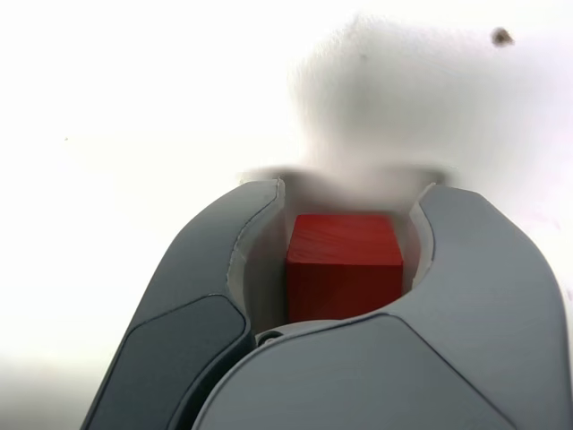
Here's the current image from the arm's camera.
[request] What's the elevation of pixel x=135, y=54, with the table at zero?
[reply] 0.0 centimetres
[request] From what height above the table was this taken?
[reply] 14.7 centimetres
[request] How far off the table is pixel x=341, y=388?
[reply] 11.0 centimetres
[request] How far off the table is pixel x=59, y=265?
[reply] 0.0 centimetres
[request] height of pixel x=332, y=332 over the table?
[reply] 9.9 centimetres
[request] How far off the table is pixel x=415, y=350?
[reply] 10.3 centimetres
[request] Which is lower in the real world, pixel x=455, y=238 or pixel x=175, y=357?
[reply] Pixel x=455, y=238
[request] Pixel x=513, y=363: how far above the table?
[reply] 10.4 centimetres
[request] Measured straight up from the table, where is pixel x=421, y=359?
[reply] 10.4 centimetres
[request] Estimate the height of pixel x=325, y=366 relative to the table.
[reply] 10.6 centimetres
